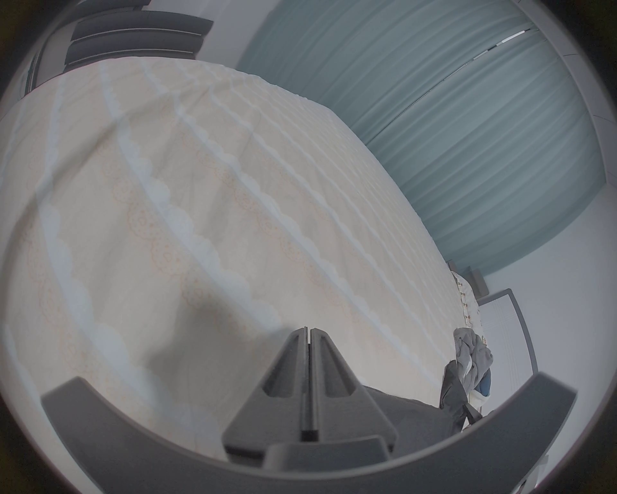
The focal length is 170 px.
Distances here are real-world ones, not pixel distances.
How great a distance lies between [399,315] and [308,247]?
0.186 metres

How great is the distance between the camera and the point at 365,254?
0.769 feet

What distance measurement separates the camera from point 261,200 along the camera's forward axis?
15.2 cm

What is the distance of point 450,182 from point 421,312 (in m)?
1.251

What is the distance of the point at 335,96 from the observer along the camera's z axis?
0.994 meters

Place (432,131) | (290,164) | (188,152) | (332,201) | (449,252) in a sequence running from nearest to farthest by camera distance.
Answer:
1. (188,152)
2. (290,164)
3. (332,201)
4. (432,131)
5. (449,252)

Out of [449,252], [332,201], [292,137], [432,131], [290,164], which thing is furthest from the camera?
[449,252]

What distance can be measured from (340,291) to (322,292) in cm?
2.5

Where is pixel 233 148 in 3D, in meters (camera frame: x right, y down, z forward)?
(-0.081, -0.110, 0.159)

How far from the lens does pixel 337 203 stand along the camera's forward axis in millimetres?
248

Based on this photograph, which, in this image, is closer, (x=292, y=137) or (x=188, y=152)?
(x=188, y=152)

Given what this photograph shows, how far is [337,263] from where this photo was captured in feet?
0.597

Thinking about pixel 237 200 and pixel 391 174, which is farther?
pixel 391 174

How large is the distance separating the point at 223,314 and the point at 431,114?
1.508 m

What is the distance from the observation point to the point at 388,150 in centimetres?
105.8

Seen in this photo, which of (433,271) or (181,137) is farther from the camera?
(433,271)

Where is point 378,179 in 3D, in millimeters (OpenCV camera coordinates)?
(274, -262, 584)

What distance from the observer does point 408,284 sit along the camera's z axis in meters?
0.302

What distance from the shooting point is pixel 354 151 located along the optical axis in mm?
566

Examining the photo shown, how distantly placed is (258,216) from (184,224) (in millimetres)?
61

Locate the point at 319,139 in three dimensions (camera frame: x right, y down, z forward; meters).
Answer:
(0.030, -0.260, 0.359)

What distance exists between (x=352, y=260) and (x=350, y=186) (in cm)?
18.6

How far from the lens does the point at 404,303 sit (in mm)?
252
